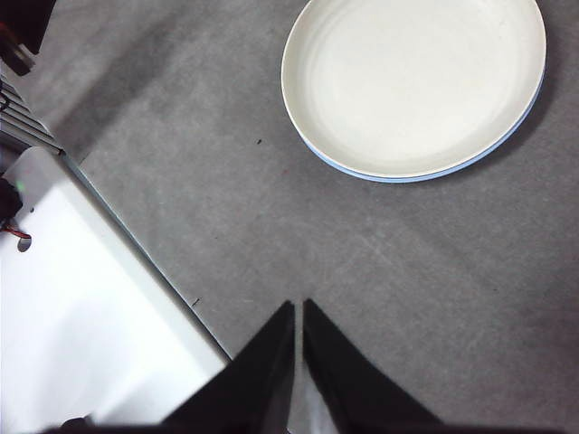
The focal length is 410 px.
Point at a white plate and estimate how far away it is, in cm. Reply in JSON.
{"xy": [414, 83], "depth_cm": 34.1}
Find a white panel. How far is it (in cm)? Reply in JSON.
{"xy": [81, 325], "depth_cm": 38.6}
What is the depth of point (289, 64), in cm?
36.1
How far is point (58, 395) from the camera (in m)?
0.373
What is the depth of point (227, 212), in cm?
37.3
